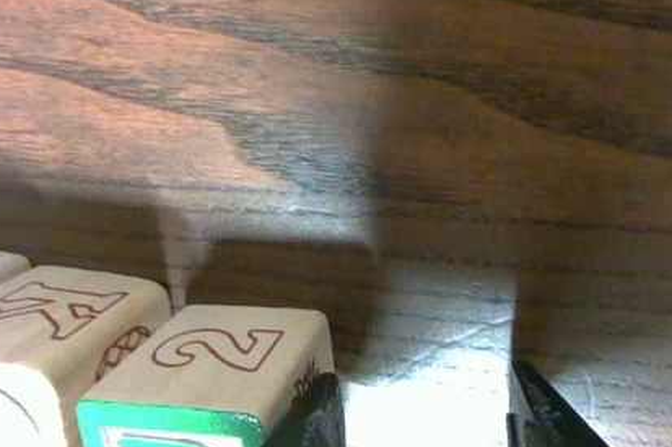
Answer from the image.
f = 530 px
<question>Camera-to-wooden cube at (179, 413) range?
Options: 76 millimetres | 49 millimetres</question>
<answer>76 millimetres</answer>
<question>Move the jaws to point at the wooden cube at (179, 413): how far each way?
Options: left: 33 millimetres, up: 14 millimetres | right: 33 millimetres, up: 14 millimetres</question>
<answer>left: 33 millimetres, up: 14 millimetres</answer>
